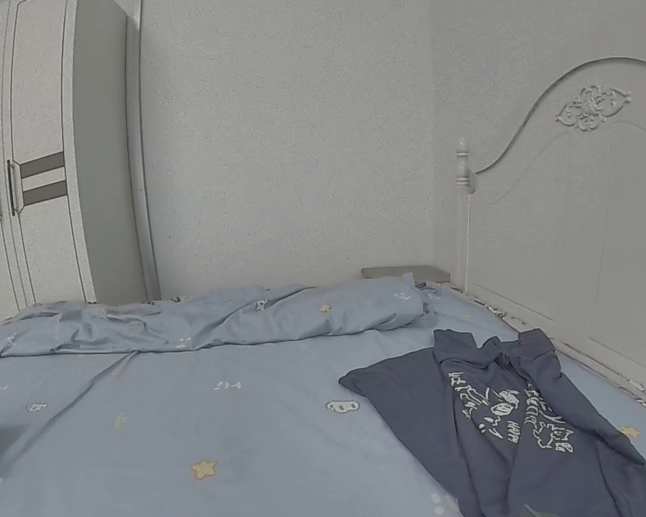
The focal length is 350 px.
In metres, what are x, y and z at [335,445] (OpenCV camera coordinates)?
(0.015, 0.244, 0.422)

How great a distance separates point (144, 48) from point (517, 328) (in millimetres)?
2201

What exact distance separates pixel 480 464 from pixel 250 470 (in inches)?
11.16

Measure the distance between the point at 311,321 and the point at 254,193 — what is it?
1.17 metres

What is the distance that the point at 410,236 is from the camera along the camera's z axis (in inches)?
76.34

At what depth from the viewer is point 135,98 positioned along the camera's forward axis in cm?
177.7

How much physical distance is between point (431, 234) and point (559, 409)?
1576mm

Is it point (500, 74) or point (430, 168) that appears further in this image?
point (430, 168)

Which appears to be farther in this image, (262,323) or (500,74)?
(500,74)

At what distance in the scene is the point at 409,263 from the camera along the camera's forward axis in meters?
1.95

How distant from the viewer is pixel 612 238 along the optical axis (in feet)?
1.94

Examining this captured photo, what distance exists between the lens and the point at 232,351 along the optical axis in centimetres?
80.2

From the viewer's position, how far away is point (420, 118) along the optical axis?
1879 millimetres

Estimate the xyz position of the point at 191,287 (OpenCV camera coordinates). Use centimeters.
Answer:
(-73.1, 13.9, 192.6)

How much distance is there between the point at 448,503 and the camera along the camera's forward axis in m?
0.30

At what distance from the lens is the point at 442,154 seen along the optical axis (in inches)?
68.28

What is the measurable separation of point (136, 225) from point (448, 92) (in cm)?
171.1

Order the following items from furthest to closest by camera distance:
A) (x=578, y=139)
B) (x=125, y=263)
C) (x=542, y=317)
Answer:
(x=125, y=263) → (x=542, y=317) → (x=578, y=139)

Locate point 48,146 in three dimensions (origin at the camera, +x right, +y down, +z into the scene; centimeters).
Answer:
(-114.8, -53.4, 130.5)

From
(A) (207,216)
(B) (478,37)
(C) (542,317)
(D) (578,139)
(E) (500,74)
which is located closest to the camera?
(D) (578,139)

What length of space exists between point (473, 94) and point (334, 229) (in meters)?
0.94

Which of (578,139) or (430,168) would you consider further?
(430,168)

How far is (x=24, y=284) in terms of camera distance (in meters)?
1.36
